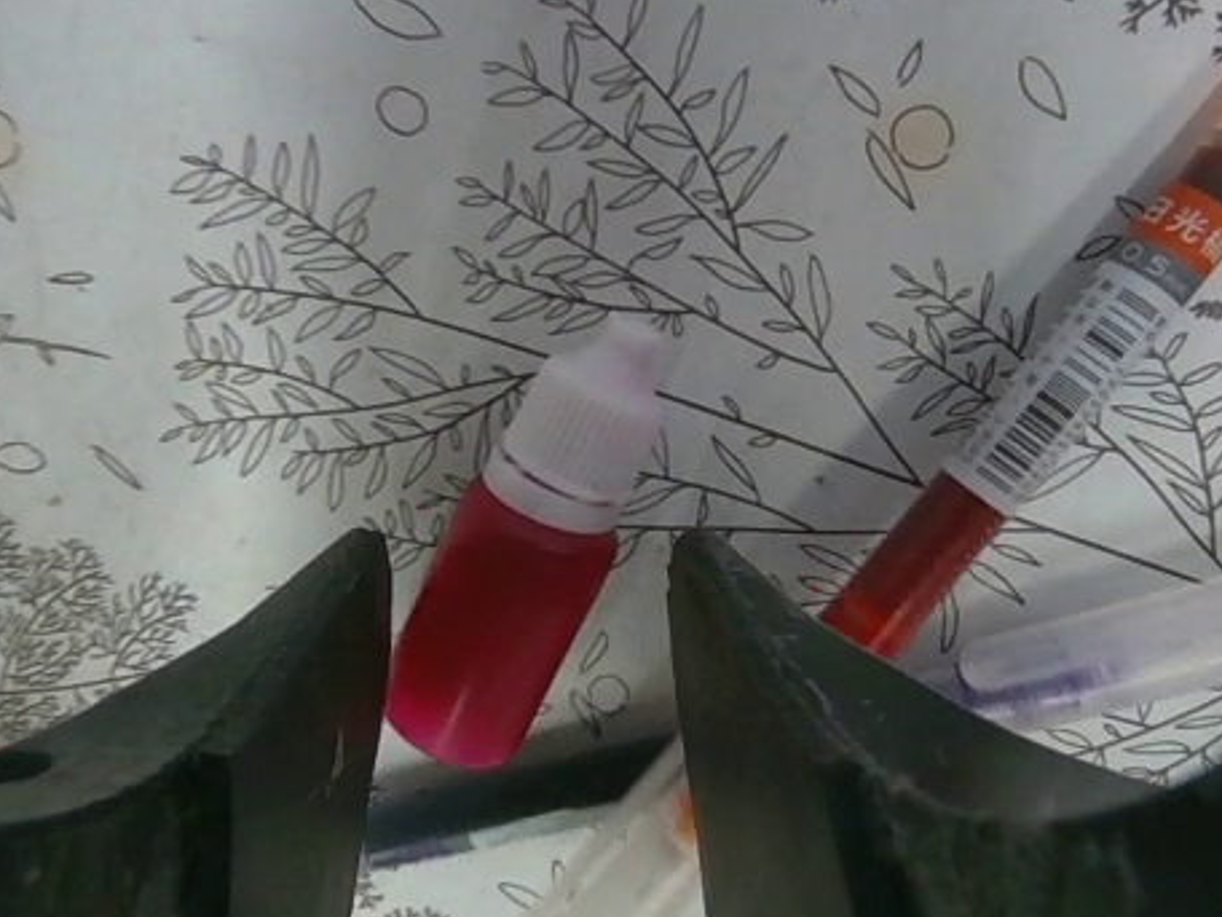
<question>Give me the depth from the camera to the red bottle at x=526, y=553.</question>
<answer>13.7 cm</answer>
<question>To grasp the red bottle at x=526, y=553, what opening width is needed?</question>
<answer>2.0 cm</answer>
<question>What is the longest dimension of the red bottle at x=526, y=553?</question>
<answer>5.9 cm</answer>
